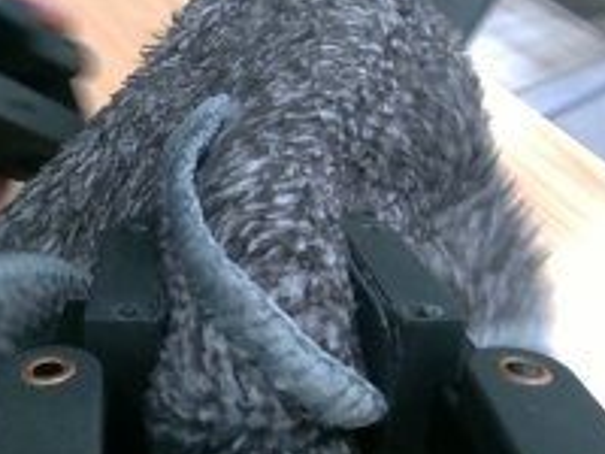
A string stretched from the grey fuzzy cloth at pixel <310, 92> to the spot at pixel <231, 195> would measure 23mm.
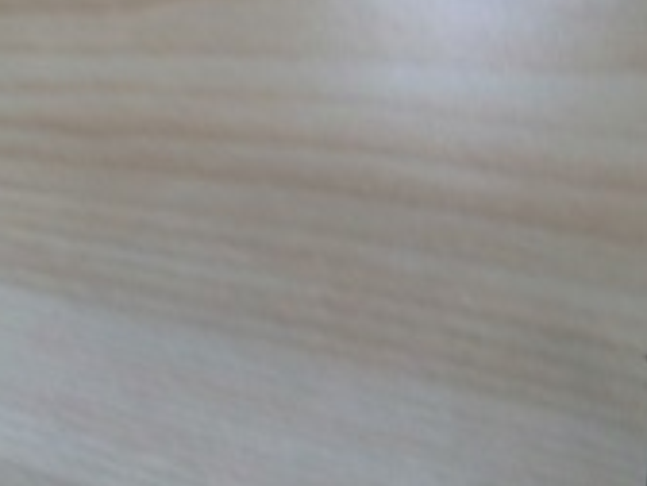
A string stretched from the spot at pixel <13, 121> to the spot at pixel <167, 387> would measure 60mm.
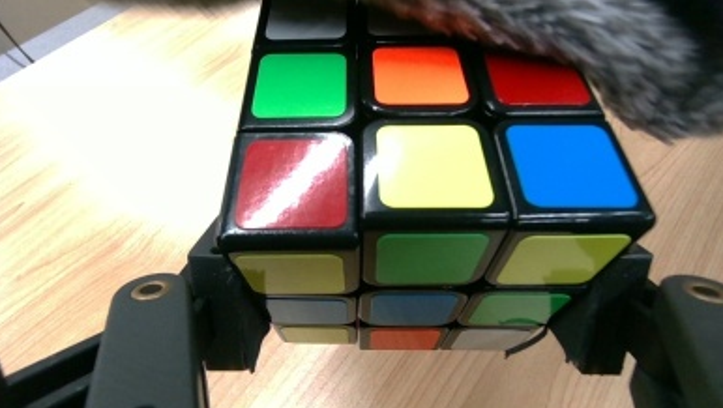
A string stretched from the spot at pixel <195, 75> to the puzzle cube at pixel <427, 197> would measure 300mm.
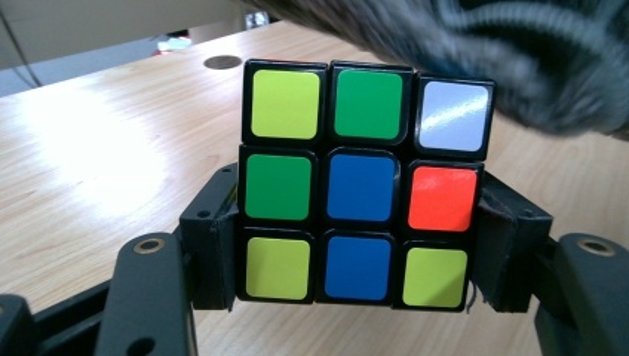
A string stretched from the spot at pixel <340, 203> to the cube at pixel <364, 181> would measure 8mm.
